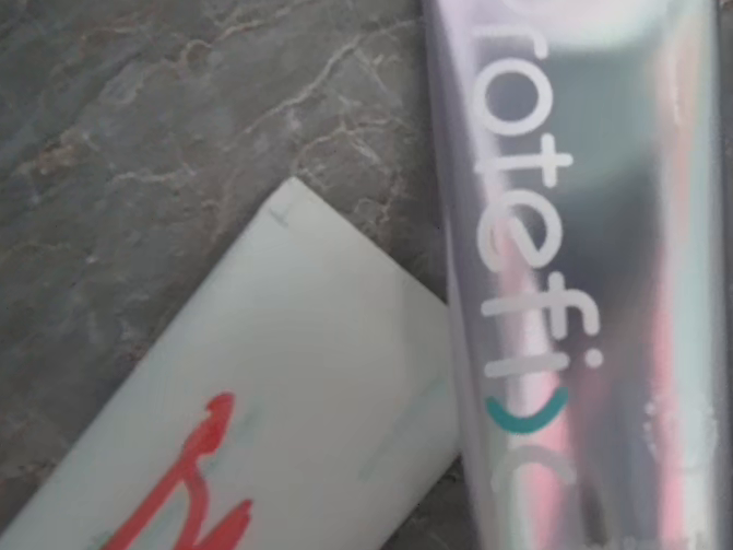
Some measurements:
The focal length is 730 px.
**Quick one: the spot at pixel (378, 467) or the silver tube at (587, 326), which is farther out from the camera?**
The spot at pixel (378, 467)

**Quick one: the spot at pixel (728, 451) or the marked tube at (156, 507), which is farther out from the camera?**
The marked tube at (156, 507)

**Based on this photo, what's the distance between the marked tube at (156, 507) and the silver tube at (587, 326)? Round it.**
7 centimeters

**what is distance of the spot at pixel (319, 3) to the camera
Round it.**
13 centimeters

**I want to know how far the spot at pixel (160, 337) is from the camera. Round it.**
12 centimeters

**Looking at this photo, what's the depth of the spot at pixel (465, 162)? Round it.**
11 centimeters

